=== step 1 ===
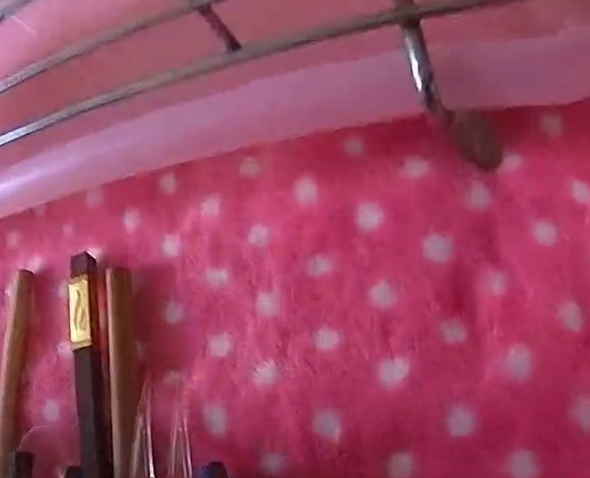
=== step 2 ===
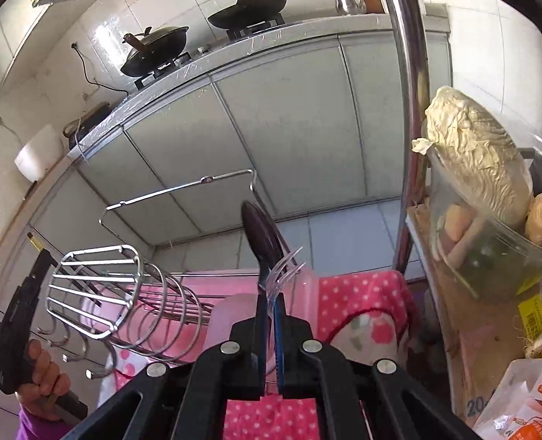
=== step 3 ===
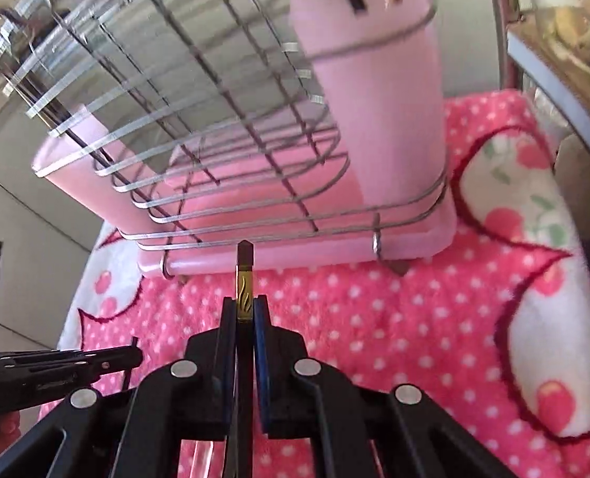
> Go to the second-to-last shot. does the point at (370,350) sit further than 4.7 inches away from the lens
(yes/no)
yes
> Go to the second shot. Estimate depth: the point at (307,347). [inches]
Maybe 2.9 inches.
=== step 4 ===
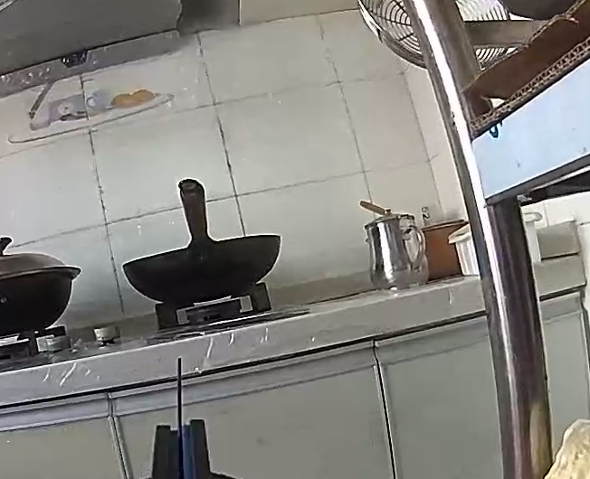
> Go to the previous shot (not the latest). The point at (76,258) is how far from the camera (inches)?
Around 32.7 inches.
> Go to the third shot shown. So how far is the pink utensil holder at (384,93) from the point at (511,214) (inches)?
Estimated: 5.3 inches.
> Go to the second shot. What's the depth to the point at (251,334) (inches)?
3.4 inches from the camera.
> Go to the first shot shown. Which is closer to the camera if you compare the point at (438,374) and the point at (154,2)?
Should be the point at (438,374).
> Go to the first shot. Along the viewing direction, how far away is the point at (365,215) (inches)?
I'd say 5.4 inches.
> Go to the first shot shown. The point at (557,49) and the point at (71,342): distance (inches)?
5.8 inches or so.
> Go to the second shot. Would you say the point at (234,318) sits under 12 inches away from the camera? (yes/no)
yes
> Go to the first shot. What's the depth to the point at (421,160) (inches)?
Close to 5.4 inches.
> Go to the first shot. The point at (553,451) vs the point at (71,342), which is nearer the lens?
The point at (553,451).
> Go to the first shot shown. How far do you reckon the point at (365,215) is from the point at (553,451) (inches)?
2.8 inches or so.
